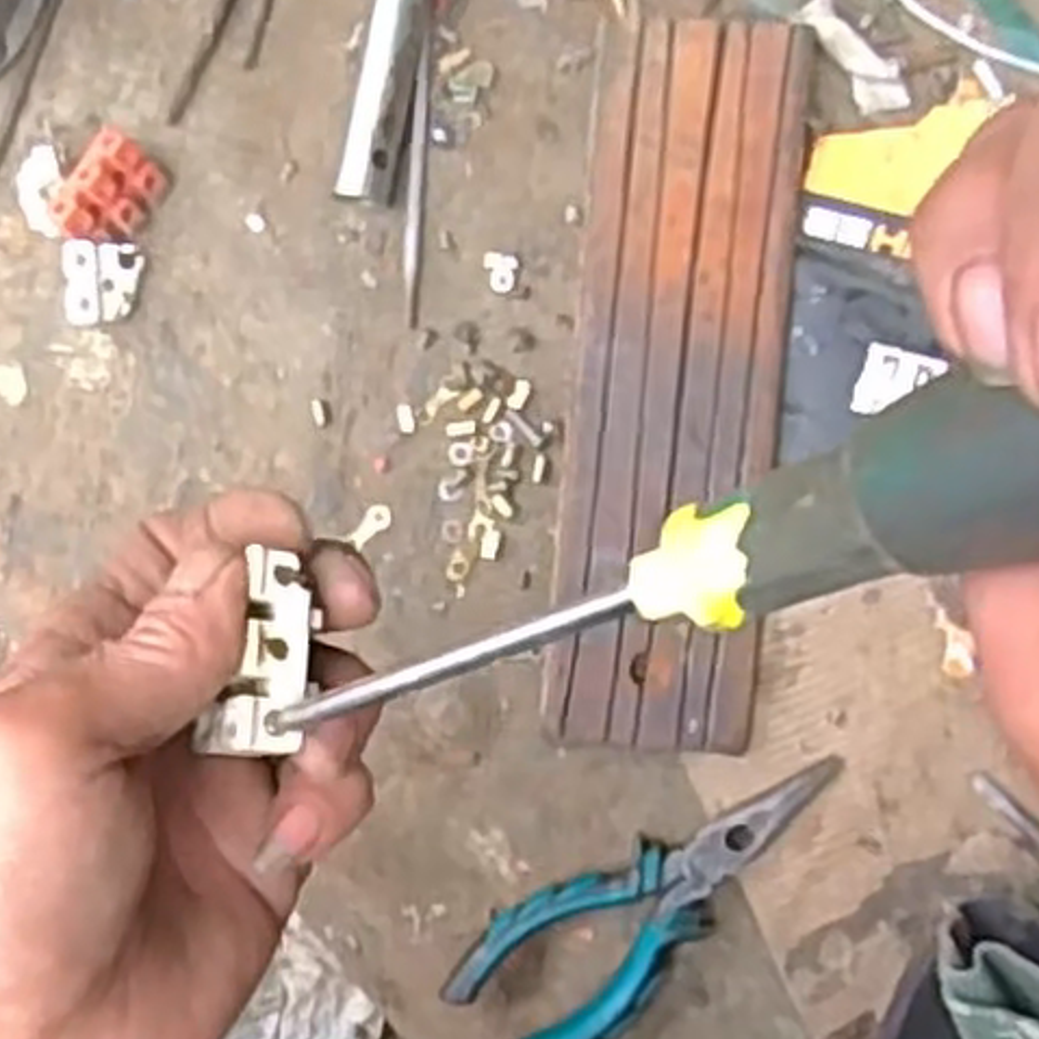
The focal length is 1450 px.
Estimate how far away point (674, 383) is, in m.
0.52
